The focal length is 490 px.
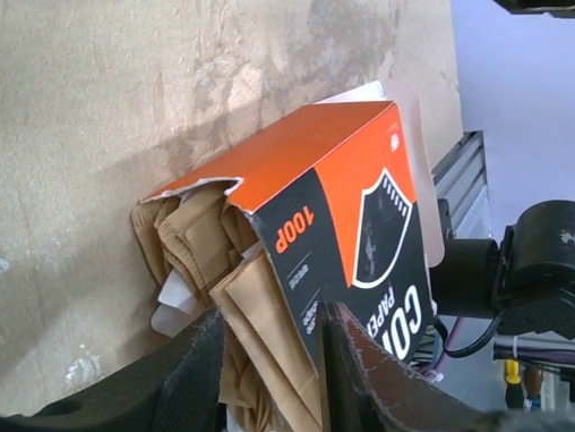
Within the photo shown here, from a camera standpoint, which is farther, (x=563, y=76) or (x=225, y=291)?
(x=563, y=76)

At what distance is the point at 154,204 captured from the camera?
18.5 cm

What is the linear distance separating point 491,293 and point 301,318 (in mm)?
229

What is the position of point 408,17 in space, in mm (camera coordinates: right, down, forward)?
(104, -171, 420)

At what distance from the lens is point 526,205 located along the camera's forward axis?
629mm

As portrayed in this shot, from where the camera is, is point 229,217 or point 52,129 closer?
point 52,129

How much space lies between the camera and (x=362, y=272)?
0.707ft

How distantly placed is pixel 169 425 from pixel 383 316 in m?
0.179

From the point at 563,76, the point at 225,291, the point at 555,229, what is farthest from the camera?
the point at 563,76

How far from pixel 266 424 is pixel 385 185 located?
0.399 feet

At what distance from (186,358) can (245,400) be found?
11.2cm

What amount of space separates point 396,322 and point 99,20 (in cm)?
19.0

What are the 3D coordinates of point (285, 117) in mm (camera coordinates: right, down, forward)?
(-1, -52, 261)

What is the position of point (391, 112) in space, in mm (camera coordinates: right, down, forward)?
(52, -51, 242)

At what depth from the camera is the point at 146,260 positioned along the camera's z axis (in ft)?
0.603

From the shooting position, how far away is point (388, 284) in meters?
0.242

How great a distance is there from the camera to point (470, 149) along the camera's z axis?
591 mm

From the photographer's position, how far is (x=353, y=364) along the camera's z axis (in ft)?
0.308

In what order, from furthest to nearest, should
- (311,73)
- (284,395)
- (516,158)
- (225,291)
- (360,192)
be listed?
(516,158) > (311,73) > (360,192) > (284,395) > (225,291)

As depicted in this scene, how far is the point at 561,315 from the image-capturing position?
31.3 centimetres

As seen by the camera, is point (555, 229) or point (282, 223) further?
point (555, 229)

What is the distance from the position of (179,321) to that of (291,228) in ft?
0.179

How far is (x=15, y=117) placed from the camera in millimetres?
146
